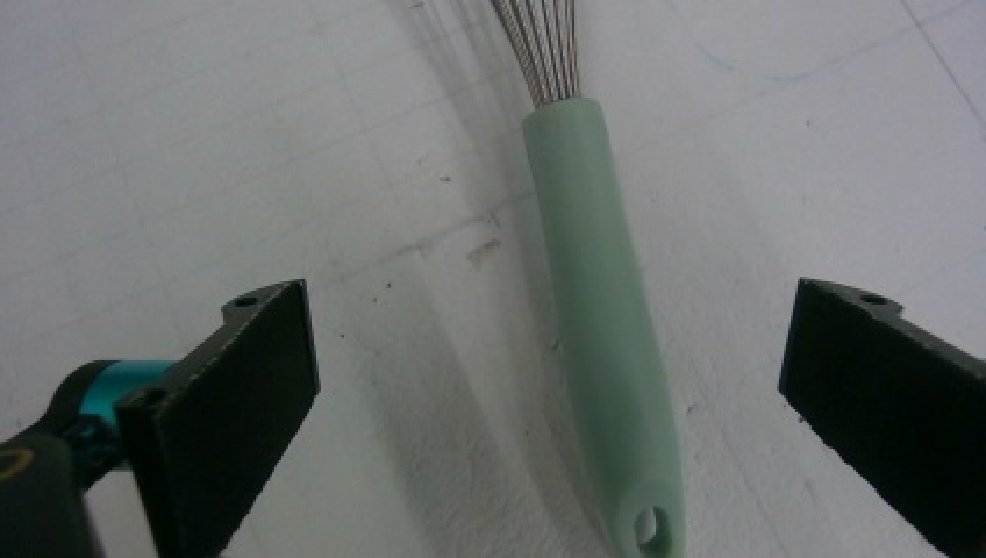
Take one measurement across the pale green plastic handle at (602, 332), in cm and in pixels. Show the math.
True span ≈ 2.2 cm
Edges: (560, 342), (649, 322)
Apparent span = √((649 - 560)² + (342 - 322)²) = 91 px
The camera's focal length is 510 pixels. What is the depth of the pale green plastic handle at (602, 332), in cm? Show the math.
Distance from the camera = focal length × true span / apparent span = 510 × 2.2 / 91 = 12.3 cm
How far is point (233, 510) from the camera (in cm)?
6.8
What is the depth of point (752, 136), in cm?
14.9
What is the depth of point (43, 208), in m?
0.142
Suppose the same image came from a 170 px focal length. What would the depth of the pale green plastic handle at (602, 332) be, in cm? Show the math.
Distance from the camera = focal length × true span / apparent span = 170 × 2.2 / 91 = 4.1 cm
